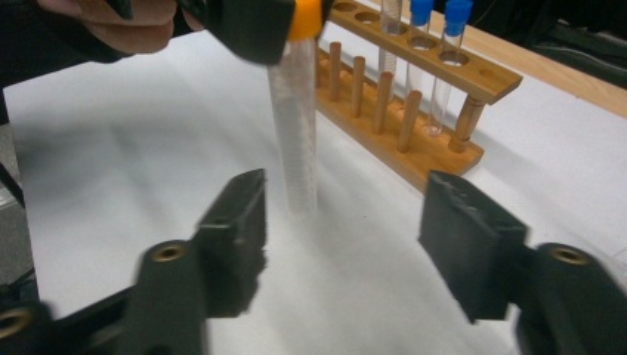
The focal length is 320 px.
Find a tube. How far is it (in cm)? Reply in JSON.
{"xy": [293, 74], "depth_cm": 11.2}
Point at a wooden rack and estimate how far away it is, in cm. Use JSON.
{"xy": [383, 126], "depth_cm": 28.1}
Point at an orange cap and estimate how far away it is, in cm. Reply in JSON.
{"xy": [305, 27], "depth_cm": 10.2}
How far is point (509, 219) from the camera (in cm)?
7.1
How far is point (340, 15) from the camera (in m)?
0.288
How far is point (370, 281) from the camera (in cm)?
21.4
